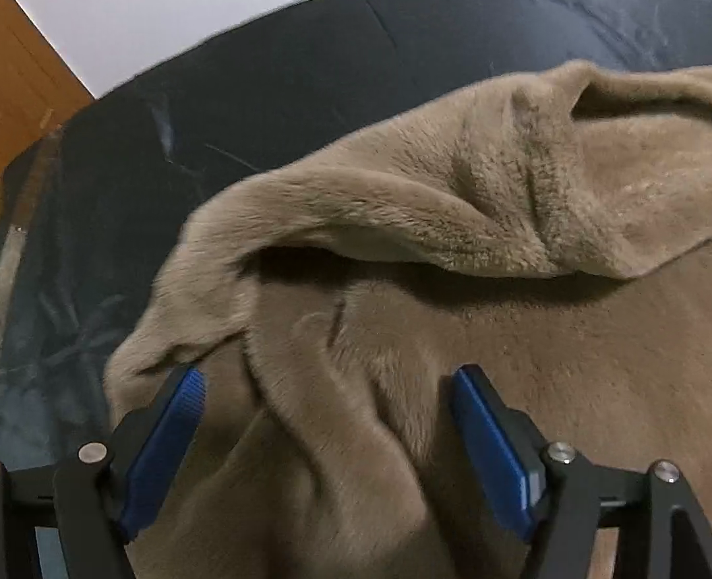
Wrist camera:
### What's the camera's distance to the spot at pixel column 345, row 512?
10.1 centimetres.

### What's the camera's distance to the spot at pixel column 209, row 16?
112.1 centimetres.

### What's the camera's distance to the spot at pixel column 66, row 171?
27.8 centimetres.

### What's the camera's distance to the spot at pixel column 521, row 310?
12.6 centimetres.

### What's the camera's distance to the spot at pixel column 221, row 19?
114.2 centimetres.

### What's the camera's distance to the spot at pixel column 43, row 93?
97.2 centimetres.

